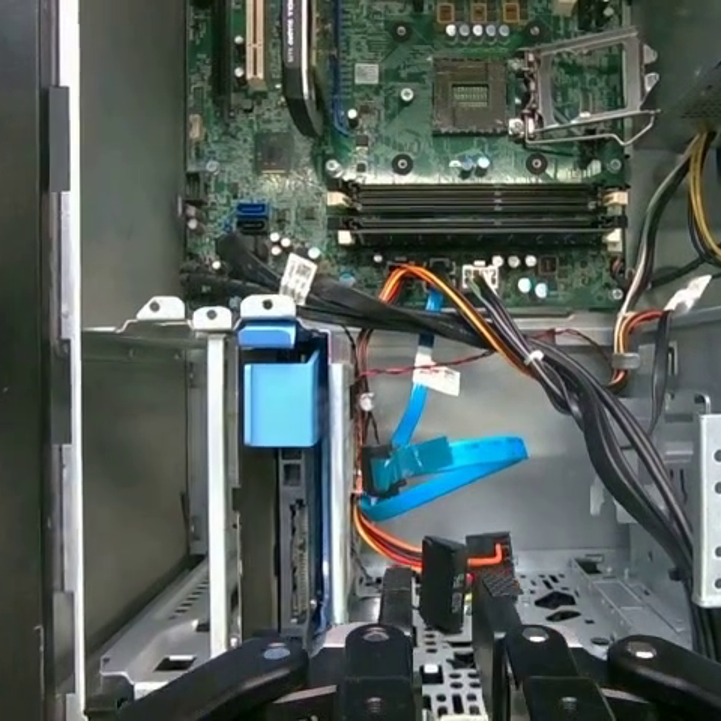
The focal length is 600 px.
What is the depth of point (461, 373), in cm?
34.7
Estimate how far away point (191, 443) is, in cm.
34.1
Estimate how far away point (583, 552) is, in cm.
34.6
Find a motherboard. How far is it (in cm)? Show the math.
Location: (368, 135)
Endpoints: (188, 155), (625, 155)
Size in the image = 625 − 188 = 437 px
Actual size ≈ 24.3 cm
Distance = focal length × actual size ÷ size in the image = 600 × 24.3 ÷ 437 = 33.4 cm
